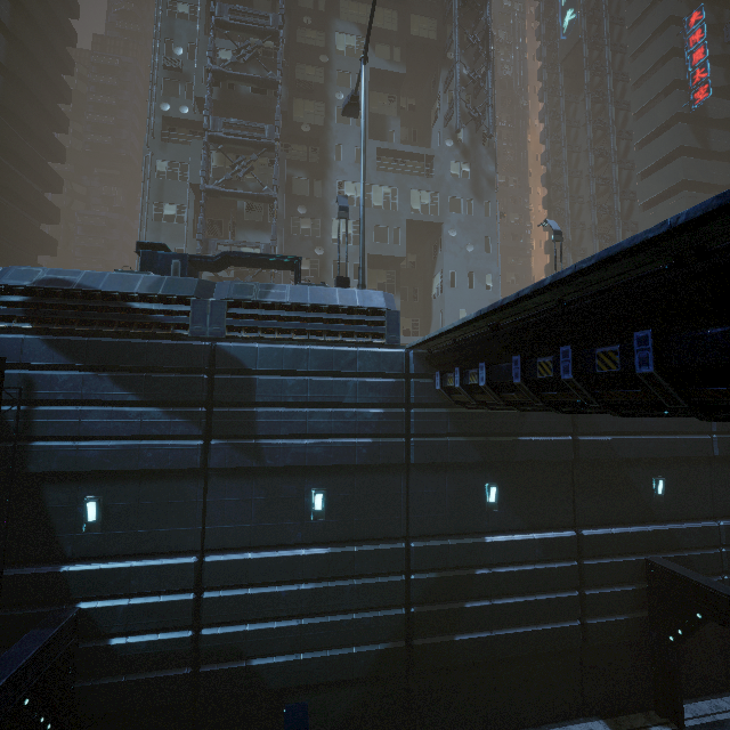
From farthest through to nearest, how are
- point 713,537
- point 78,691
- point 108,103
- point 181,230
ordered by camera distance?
point 108,103 > point 181,230 > point 713,537 > point 78,691

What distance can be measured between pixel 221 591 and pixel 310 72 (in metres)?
33.1

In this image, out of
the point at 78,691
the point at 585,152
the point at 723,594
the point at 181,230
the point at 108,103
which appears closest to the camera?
the point at 78,691

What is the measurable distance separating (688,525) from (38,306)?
2245 cm

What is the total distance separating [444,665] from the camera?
436 inches

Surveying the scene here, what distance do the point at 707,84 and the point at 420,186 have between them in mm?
24277

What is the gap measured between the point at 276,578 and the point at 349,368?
635 centimetres

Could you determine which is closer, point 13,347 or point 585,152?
point 13,347

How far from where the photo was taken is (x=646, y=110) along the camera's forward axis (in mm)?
33906

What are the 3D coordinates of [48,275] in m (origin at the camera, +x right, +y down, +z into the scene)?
(-9.21, -2.60, 10.62)

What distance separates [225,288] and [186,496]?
6.33 meters

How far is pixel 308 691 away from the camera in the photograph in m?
10.4

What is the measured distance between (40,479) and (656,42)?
5235 centimetres

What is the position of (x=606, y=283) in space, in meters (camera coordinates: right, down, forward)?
(3.72, -1.26, 5.62)

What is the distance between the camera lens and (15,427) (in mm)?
9430

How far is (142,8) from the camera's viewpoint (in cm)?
5769

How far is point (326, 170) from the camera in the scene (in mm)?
26844

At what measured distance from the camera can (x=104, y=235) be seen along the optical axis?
50750mm

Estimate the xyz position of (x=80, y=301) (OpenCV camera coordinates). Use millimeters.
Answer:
(-8095, -1801, 10383)

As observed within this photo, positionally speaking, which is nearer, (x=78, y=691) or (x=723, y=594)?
(x=78, y=691)

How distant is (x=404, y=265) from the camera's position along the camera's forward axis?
106 ft

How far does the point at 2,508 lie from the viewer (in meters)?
9.43

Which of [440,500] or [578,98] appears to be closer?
[440,500]
